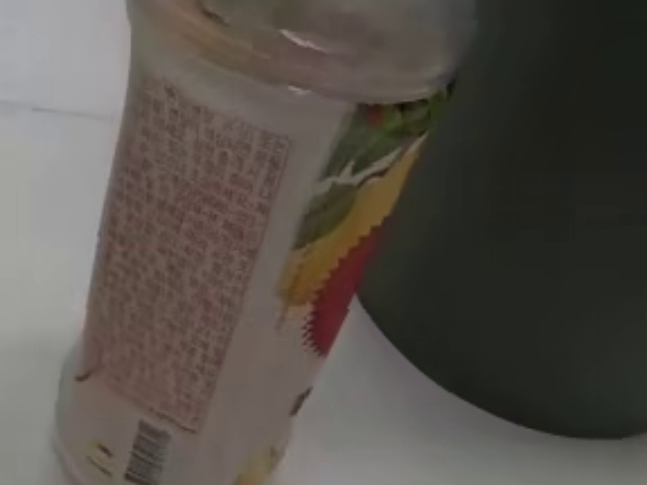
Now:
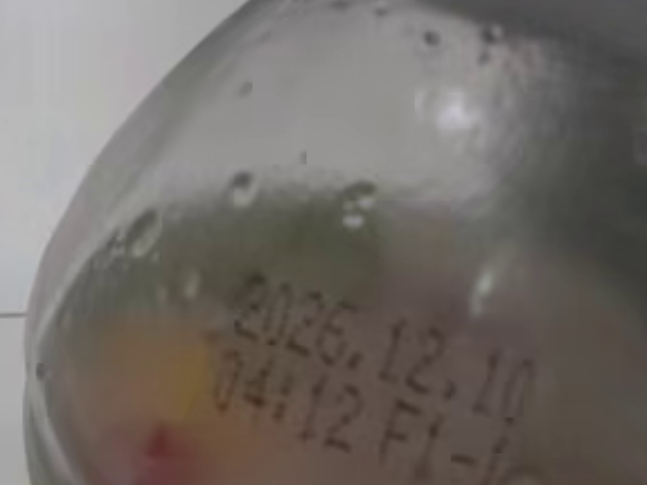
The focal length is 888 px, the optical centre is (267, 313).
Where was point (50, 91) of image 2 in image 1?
out of view
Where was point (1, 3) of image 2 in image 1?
out of view
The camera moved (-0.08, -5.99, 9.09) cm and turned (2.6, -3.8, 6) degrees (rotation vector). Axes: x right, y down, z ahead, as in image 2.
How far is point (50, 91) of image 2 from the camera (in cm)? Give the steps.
Match in image 1: out of view, so can't triangulate
Depth by eye ~ 39.9 cm
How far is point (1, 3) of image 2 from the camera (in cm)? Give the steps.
Match in image 1: out of view, so can't triangulate
Depth by eye ~ 46.0 cm
